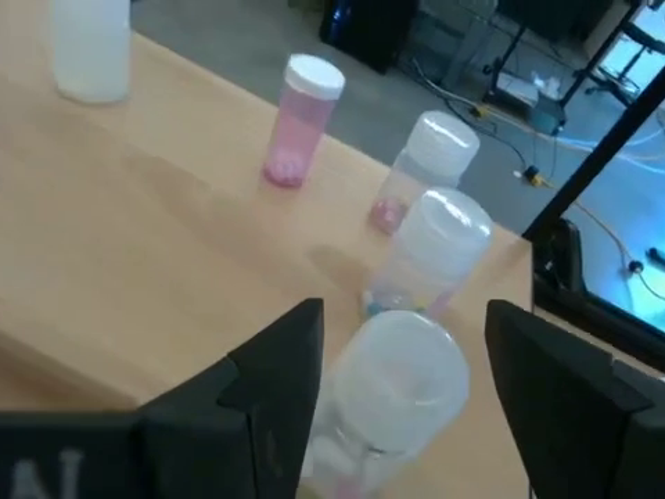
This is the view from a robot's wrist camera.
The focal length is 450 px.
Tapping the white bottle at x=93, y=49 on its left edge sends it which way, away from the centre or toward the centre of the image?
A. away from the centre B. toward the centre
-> B. toward the centre
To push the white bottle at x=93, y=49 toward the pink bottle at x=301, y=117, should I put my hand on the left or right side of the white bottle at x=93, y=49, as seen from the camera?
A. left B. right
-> A. left
